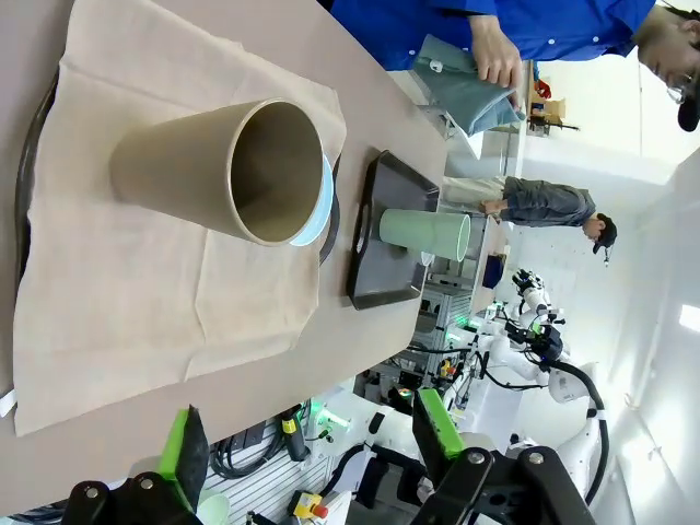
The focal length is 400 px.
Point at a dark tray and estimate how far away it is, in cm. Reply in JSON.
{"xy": [385, 276], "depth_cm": 83.1}
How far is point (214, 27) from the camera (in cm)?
32.9
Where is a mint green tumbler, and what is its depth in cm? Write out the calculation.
Position in the image: (441, 234)
Edge pixels: (421, 250), (427, 211)
Span in pixels = √((427 − 421)² + (250 − 211)²) = 39 px
Real span ≈ 7.2 cm
Distance from the camera = focal length × real span / span in pixels = 400 × 7.2 / 39 = 73.8 cm
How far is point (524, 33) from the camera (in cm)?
65.2
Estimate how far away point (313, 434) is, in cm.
97.3
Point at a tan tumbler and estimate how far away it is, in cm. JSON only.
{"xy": [190, 166], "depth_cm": 20.6}
